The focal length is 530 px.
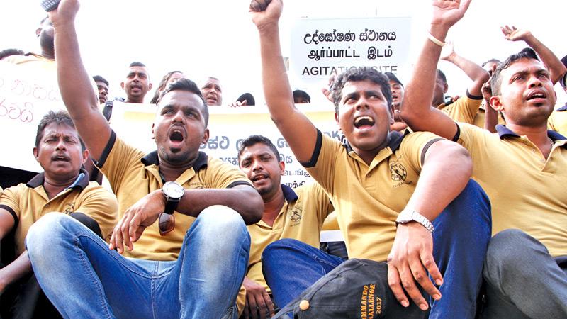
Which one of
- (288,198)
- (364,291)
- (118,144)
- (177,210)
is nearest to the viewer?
(364,291)

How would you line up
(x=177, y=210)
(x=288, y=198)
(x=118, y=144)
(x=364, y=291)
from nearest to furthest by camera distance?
1. (x=364, y=291)
2. (x=177, y=210)
3. (x=118, y=144)
4. (x=288, y=198)

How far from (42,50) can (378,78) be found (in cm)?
368

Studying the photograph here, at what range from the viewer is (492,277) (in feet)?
6.97

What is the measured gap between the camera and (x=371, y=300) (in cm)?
202

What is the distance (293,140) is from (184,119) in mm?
782

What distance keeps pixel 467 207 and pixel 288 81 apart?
112 cm

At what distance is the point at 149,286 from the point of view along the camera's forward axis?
2.48m

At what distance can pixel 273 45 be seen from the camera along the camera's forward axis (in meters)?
2.70

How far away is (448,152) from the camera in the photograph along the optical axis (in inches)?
88.7

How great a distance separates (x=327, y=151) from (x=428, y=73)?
639 mm

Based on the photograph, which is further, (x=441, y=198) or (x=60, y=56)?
(x=60, y=56)

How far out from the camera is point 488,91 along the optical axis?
4.27 m

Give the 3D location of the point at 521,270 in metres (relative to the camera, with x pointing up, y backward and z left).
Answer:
(-0.42, -2.02, -0.90)

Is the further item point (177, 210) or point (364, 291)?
point (177, 210)

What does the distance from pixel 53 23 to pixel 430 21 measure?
2.04 meters

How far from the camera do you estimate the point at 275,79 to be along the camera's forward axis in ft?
8.92

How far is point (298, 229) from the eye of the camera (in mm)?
3609

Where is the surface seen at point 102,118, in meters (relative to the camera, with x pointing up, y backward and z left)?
(0.24, -3.05, 1.04)

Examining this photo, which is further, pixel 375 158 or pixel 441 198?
pixel 375 158

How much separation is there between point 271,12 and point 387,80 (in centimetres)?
82

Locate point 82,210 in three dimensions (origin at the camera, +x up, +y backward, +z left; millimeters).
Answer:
(-315, -3322, 1251)

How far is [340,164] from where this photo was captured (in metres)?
2.80
